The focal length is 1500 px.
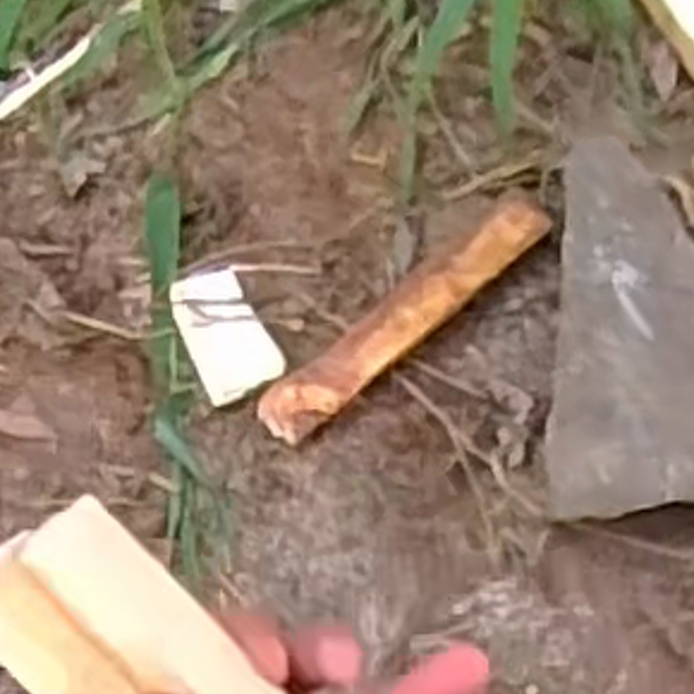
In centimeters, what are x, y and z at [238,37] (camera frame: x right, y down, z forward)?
(-6.1, -17.1, 84.1)

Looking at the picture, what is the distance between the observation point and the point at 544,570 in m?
0.710

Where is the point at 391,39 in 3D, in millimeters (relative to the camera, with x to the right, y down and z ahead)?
(22, -160, 803)

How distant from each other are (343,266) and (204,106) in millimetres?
135

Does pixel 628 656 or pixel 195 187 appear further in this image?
pixel 195 187

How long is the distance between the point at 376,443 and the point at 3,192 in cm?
27.2

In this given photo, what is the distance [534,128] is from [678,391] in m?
0.180

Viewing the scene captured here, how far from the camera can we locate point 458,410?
746mm

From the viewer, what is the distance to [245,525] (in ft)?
2.399

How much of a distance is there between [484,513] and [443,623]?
0.182 feet

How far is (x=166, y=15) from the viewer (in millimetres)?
866

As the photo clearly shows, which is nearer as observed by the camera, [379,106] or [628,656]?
[628,656]

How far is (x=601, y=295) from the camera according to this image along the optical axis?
0.689 m

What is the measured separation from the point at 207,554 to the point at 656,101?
0.322m

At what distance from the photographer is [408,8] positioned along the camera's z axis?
31.65 inches

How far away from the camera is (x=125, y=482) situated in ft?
2.434

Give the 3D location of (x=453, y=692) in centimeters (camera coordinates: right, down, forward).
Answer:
(3.0, 9.7, 41.9)

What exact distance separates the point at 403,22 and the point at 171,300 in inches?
7.48

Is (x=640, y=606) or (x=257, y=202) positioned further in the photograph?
(x=257, y=202)

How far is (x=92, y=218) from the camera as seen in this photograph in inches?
32.80

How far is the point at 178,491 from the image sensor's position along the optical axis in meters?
0.739
